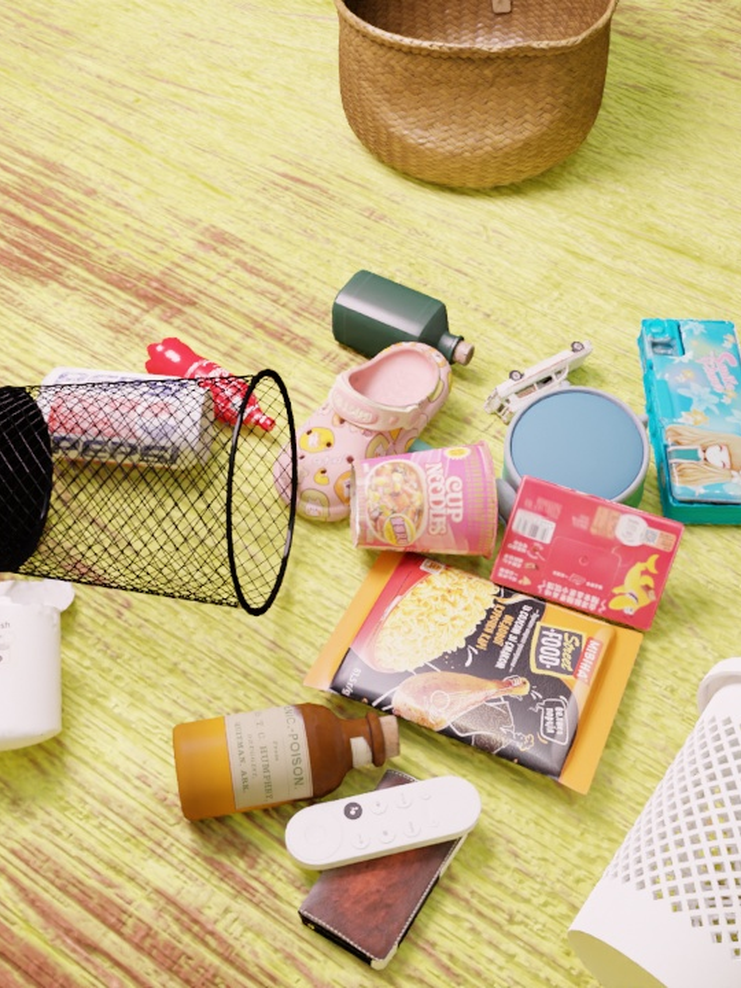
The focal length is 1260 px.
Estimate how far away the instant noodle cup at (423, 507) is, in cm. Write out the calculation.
Opposite edges: (350, 501), (496, 501)
Physical size: about 11.7 cm
Apparent size = 496 - 350 = 146 px
Distance from the camera = focal length * physical size / apparent size = 1260 * 11.7 / 146 = 101.0 cm
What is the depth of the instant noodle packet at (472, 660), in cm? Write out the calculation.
Opposite edges: (346, 608), (616, 715)
Physical size: about 22.1 cm
Apparent size = sqrt((616 - 346)^2 + (715 - 608)^2) = 290 px
Distance from the camera = focal length * physical size / apparent size = 1260 * 22.1 / 290 = 96.0 cm
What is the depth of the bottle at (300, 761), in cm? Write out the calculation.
Opposite edges: (175, 774), (399, 734)
Physical size: about 16.0 cm
Apparent size = sqrt((399 - 175)^2 + (774 - 734)^2) = 228 px
Distance from the camera = focal length * physical size / apparent size = 1260 * 16.0 / 228 = 88.4 cm
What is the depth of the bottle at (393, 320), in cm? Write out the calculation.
Opposite edges: (334, 300), (471, 357)
Physical size: about 13.8 cm
Apparent size = sqrt((471 - 334)^2 + (357 - 300)^2) = 148 px
Distance from the camera = focal length * physical size / apparent size = 1260 * 13.8 / 148 = 117.5 cm
